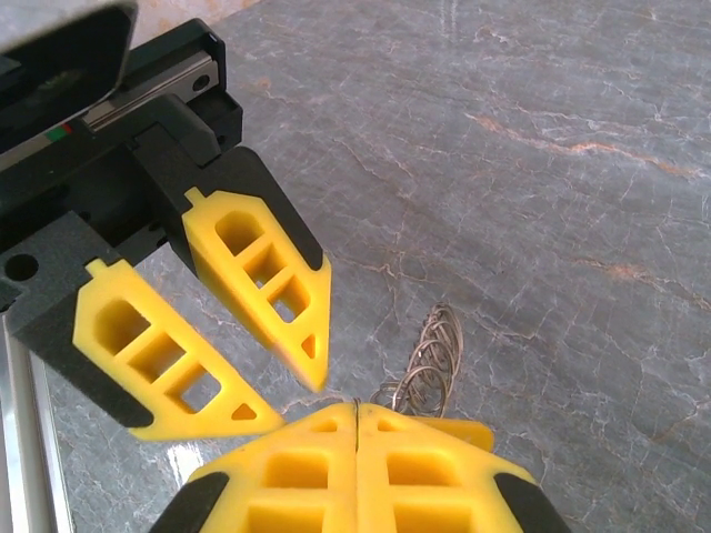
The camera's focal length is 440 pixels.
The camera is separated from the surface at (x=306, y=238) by 12.5 cm.
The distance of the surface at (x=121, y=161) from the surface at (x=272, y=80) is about 38.5 cm.
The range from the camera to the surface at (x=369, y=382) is 26.4 cm.
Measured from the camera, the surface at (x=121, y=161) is 11.1 cm away.
